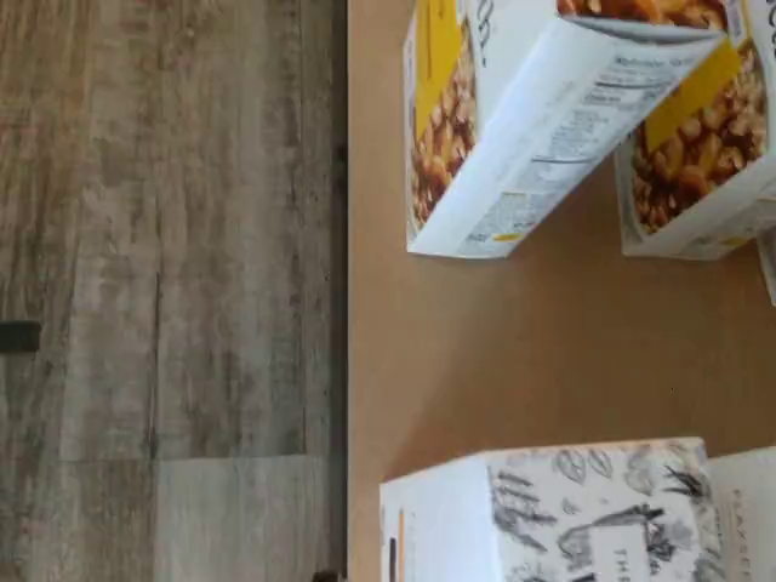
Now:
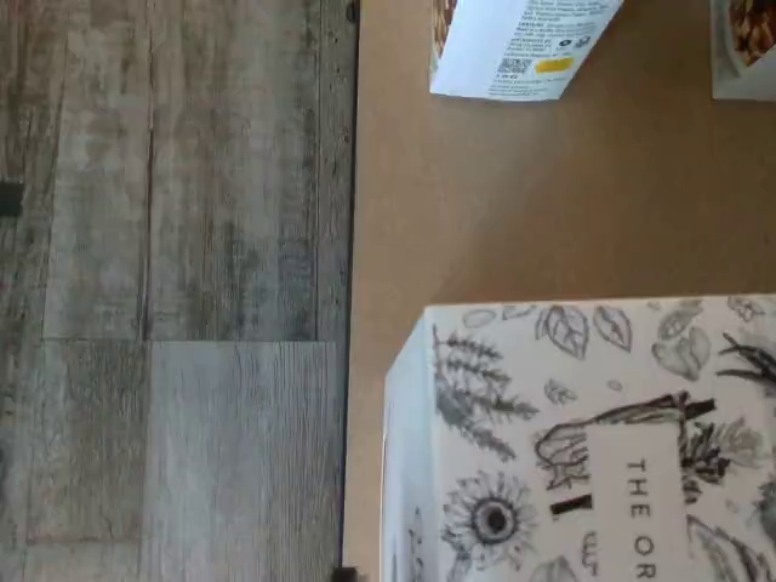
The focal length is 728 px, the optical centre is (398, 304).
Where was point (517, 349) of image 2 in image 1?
[542, 479]
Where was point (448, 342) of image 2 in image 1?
[498, 476]
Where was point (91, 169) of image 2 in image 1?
[104, 308]
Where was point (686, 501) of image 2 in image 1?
[651, 573]
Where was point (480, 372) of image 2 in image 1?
[520, 496]
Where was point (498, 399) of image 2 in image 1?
[533, 513]
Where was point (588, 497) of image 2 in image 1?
[593, 574]
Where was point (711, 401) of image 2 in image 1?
[661, 509]
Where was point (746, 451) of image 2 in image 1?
[684, 540]
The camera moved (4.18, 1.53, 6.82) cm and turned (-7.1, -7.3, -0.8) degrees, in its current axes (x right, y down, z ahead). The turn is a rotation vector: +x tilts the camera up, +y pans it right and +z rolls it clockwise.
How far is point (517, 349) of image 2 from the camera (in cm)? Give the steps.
Match in image 1: (542, 479)
Lens distortion: small
With the camera's turn undone = (542, 479) rotated by (7.1, 7.3, 0.8) degrees = (635, 393)
Shift in x = 635 − 517 = 118 px
Pixels from centre = 635 − 398 = 237 px
Depth = (focal length × move right − pixels from centre × move ahead) ÷ shift = (728 × 4.18 − 237 × 6.82) ÷ 118 = (3043.04 − 1616.34) ÷ 118 = 1426.7 ÷ 118 = 12.1 cm
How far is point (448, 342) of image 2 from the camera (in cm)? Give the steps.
Match in image 1: (498, 476)
Lens distortion: small
With the camera's turn undone = (498, 476) rotated by (7.1, 7.3, 0.8) degrees = (590, 388)
Shift in x = 590 − 448 = 142 px
Pixels from centre = 590 − 398 = 192 px
Depth = (focal length × move right − pixels from centre × move ahead) ÷ shift = (728 × 4.18 − 192 × 6.82) ÷ 142 = (3043.04 − 1309.44) ÷ 142 = 1733.6 ÷ 142 = 12.2 cm
